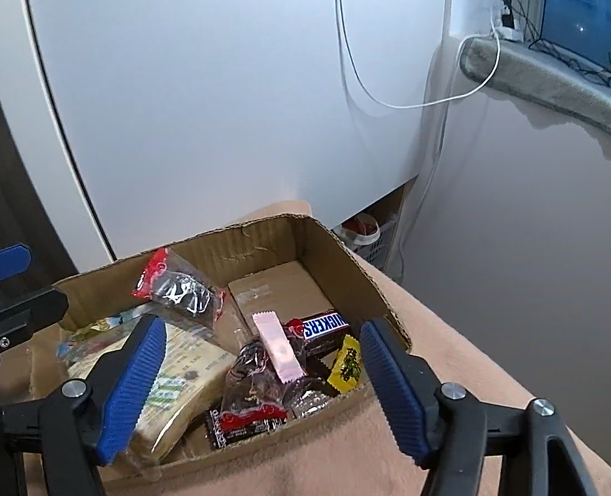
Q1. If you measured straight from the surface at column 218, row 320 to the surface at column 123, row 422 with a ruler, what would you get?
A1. 22.2 centimeters

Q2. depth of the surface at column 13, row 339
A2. 10.8 centimeters

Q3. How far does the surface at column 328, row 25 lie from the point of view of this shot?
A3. 33.7 centimeters

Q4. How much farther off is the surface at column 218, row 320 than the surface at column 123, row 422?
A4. 21.9 centimeters

